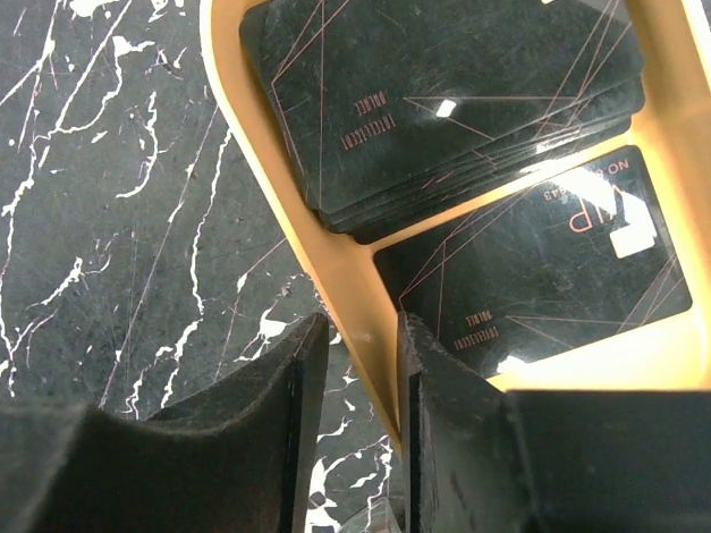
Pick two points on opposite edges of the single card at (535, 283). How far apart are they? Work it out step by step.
Real size ≈ 5.3 cm
Endpoints: (505, 197), (560, 352)
Size in the image = sqrt((560 - 505)^2 + (352 - 197)^2) = 164 px
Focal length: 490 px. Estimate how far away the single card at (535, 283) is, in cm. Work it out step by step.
Distance = focal length * real size / size in the image = 490 * 5.3 / 164 = 15.8 cm
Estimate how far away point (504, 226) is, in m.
0.15
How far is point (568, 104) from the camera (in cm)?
11.8
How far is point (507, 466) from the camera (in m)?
0.04
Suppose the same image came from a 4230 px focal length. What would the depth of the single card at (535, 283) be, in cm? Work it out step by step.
Distance = focal length * real size / size in the image = 4230 * 5.3 / 164 = 136.7 cm
